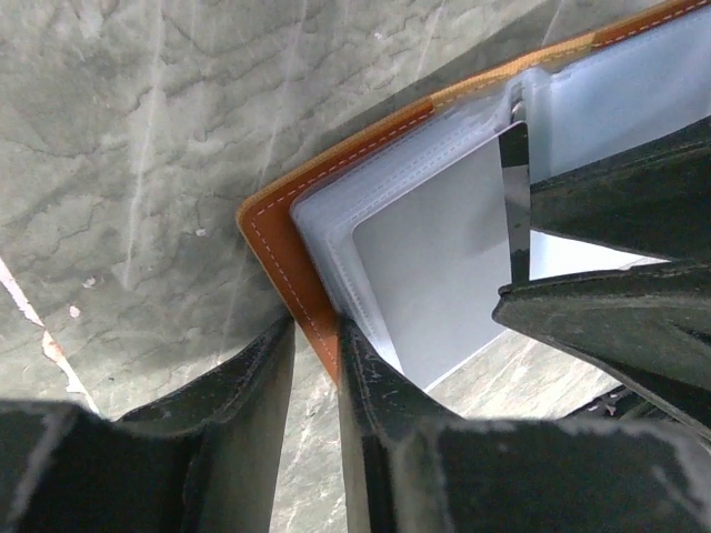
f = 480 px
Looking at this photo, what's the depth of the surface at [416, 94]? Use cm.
12.7cm
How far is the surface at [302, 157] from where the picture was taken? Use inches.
4.8in
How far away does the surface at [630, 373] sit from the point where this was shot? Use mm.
122mm
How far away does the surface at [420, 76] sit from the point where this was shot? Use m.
0.125m
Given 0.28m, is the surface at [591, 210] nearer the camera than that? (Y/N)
Y
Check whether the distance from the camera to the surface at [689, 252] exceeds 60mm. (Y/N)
Y
